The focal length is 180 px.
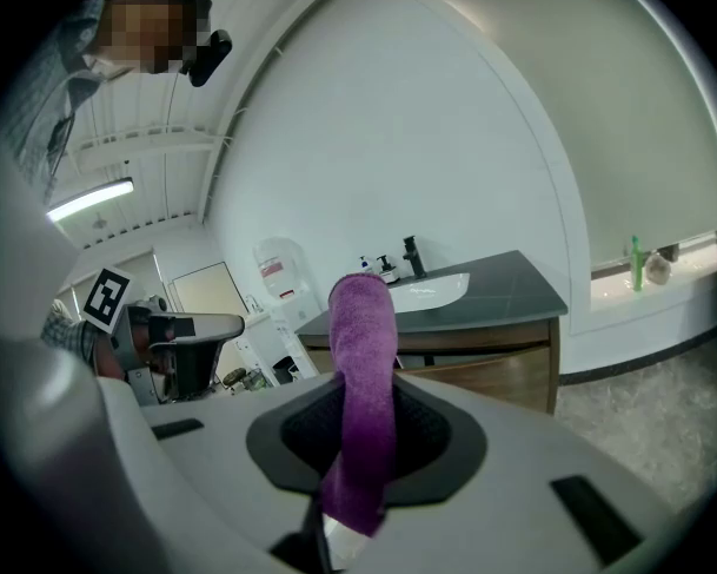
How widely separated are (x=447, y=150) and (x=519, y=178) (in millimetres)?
290

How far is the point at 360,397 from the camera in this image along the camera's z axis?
77 mm

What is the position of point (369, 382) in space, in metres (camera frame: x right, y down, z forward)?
(0.005, 0.045, 0.077)

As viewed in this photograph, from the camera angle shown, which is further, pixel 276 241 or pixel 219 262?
pixel 219 262

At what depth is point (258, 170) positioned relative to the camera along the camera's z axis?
1250 mm

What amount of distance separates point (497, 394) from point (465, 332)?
175mm

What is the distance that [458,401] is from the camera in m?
0.060

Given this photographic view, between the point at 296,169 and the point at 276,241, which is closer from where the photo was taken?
the point at 296,169

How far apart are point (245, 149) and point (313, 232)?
123.3cm

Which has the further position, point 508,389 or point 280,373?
point 280,373

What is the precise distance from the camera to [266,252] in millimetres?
1218

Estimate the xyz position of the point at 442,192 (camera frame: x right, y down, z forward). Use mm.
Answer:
(333, -381, 624)

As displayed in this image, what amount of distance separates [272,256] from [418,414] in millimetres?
1355

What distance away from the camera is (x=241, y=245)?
1895mm

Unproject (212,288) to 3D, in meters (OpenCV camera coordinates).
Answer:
(-2.325, 0.019, 2.403)

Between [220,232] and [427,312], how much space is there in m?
3.071

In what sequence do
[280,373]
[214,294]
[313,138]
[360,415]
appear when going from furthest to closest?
[214,294], [280,373], [313,138], [360,415]

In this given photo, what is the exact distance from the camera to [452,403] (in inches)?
2.31

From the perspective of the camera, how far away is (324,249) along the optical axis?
111.6 cm

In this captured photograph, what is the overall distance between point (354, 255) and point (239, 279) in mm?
2207

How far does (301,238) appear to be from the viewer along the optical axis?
3.973 feet

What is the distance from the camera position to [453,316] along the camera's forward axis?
34.5cm

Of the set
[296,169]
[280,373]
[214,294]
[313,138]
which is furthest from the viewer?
[214,294]
